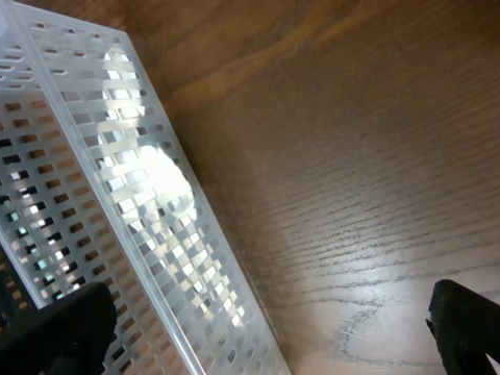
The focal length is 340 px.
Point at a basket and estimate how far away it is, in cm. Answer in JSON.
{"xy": [64, 175], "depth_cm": 28.3}
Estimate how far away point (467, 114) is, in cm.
18.4
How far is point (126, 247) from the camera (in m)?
0.180
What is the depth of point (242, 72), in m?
0.225
